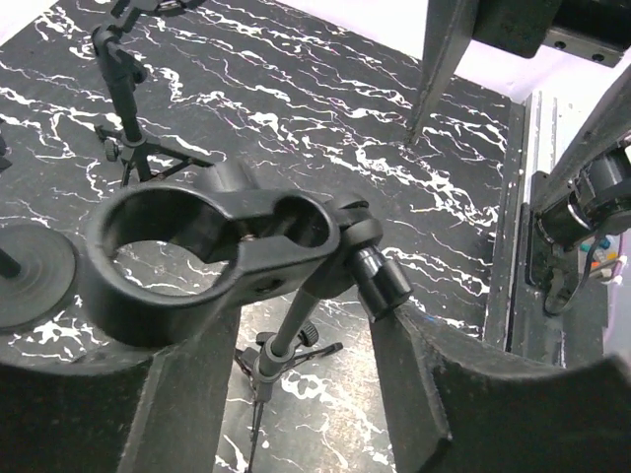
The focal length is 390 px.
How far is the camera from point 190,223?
9.3cm

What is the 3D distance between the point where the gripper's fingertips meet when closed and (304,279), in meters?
0.045

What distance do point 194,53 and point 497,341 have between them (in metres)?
0.565

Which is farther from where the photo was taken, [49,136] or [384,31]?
[384,31]

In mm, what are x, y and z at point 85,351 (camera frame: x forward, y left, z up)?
(361, 210, -105)

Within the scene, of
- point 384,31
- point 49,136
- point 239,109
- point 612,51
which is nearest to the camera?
point 612,51

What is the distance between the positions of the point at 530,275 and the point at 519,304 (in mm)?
45

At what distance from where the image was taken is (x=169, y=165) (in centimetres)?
47.0

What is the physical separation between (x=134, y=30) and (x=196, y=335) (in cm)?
61.6

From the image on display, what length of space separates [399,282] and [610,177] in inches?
17.50

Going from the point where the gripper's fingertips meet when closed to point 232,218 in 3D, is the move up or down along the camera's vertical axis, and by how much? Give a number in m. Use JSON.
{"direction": "up", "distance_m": 0.023}

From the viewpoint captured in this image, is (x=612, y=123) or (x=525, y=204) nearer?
(x=612, y=123)

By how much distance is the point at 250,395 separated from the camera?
1.219 feet

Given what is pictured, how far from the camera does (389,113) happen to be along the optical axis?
1.918ft

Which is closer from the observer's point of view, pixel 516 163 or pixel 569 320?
pixel 569 320

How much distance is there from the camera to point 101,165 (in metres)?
0.452

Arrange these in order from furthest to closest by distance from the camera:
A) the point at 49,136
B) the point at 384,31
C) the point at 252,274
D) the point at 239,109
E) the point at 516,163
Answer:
the point at 384,31
the point at 516,163
the point at 239,109
the point at 49,136
the point at 252,274

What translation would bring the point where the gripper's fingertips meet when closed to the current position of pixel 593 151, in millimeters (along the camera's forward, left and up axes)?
(28, -134, 59)

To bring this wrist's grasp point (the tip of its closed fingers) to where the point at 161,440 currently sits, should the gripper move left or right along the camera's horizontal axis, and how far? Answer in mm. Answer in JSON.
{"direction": "left", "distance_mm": 26}

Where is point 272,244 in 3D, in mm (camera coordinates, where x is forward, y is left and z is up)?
(91, 8, -1)

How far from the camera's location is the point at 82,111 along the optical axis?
480mm

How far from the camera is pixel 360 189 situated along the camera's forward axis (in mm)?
508

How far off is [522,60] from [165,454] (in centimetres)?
76.4

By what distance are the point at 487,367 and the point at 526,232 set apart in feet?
1.776

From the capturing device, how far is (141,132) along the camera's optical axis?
37.7 centimetres

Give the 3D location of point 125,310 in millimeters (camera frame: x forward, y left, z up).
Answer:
(73, 35, -14)

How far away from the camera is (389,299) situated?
0.105 m
